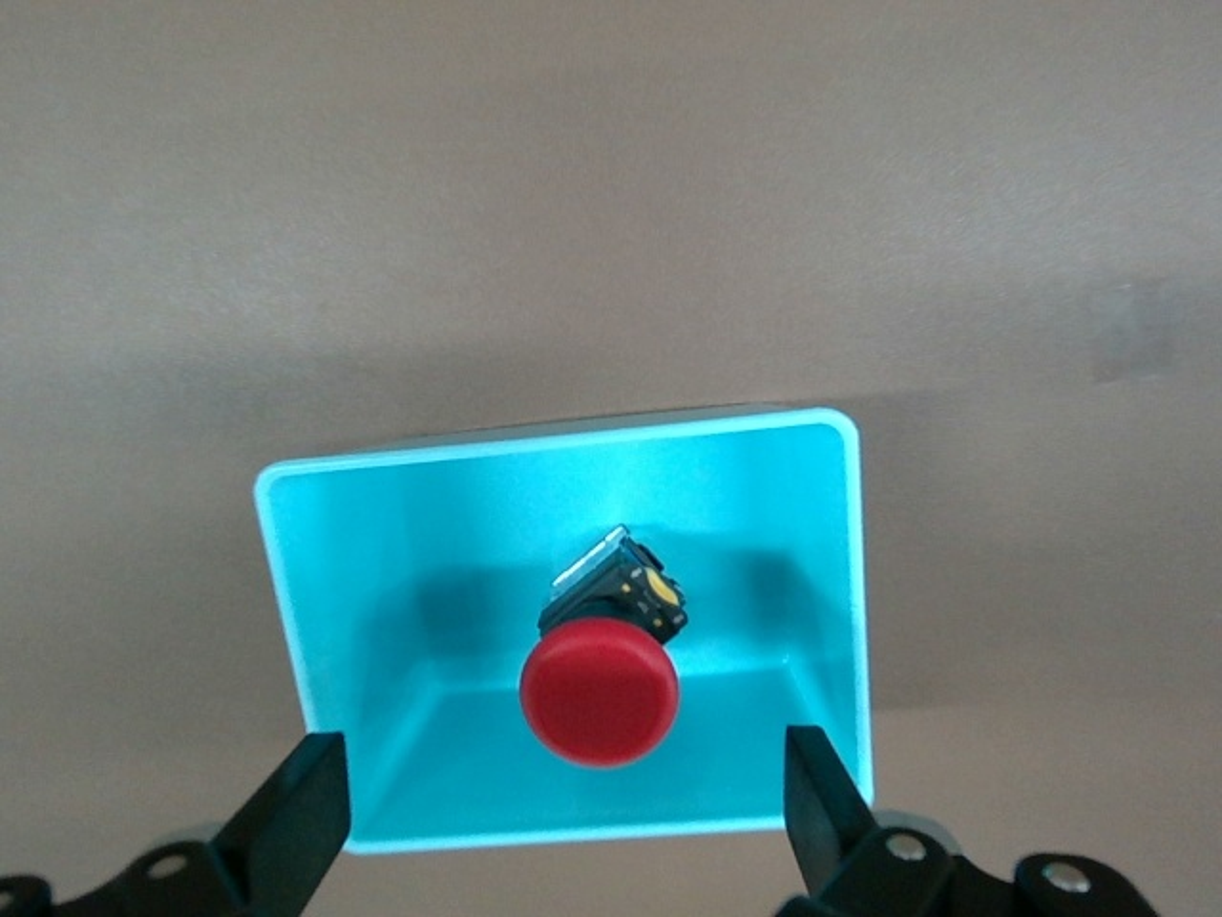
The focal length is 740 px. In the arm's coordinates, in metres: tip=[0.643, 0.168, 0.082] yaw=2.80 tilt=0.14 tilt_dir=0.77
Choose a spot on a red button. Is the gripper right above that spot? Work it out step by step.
Red button: pixel (600, 682)
Where the gripper would land: (576, 719)
Error right in the picture ≈ 0.006 m
Error up in the picture ≈ 0.010 m
Picture right, in the arm's axes = (cos(yaw), sin(yaw)) = (cos(2.80), sin(2.80)) = (-0.942, 0.335)
Picture up, in the arm's axes = (-sin(yaw), cos(yaw)) = (-0.335, -0.942)
Move = error right * picture right + error up * picture up = 0.006 * (-0.942, 0.335) + 0.010 * (-0.335, -0.942) = (-0.009, -0.007) m
New position = tip + move = (0.643, 0.168) + (-0.009, -0.007) = (0.634, 0.161) m
Distance to move = sqrt((-0.009)^2 + (-0.007)^2) = 0.011 m
Lined up (within 0.02 m)? 0.011 < 0.02, so yes
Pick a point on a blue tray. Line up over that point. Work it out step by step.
Blue tray: pixel (417, 554)
Where the gripper would land: (576, 719)
Error right in the picture ≈ -0.063 m
Error up in the picture ≈ 0.015 m
Picture right, in the arm's axes = (cos(yaw), sin(yaw)) = (cos(2.80), sin(2.80)) = (-0.942, 0.335)
Picture up, in the arm's axes = (-sin(yaw), cos(yaw)) = (-0.335, -0.942)
Move = error right * picture right + error up * picture up = -0.063 * (-0.942, 0.335) + 0.015 * (-0.335, -0.942) = (0.054, -0.035) m
New position = tip + move = (0.643, 0.168) + (0.054, -0.035) = (0.697, 0.133) m
Distance to move = sqrt(0.054^2 + (-0.035)^2) = 0.064 m
Lined up before the move (within 0.02 m)? 0.064 >= 0.02, so no
